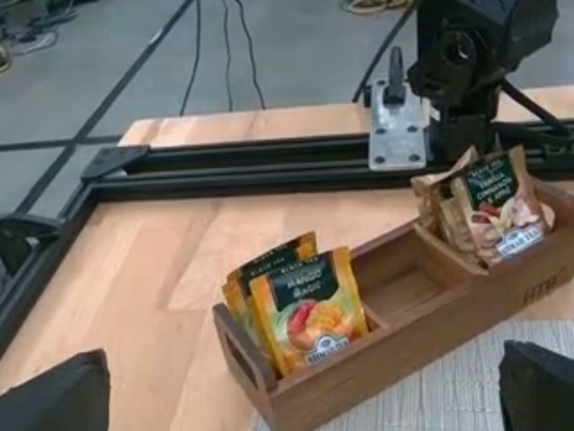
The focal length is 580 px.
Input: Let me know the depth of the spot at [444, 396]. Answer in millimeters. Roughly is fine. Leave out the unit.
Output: 355
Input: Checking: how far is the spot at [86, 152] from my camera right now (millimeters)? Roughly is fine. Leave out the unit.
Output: 2580
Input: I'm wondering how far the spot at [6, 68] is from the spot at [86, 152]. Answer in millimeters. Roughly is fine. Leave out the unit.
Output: 1618
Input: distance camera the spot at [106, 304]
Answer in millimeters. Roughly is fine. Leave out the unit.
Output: 465
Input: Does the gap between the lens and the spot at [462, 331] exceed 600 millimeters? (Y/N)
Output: N
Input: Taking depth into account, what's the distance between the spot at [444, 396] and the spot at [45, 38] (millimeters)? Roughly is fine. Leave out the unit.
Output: 4408
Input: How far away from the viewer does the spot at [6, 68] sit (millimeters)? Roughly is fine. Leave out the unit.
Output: 3720
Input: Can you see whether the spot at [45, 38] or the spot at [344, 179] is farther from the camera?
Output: spot at [45, 38]
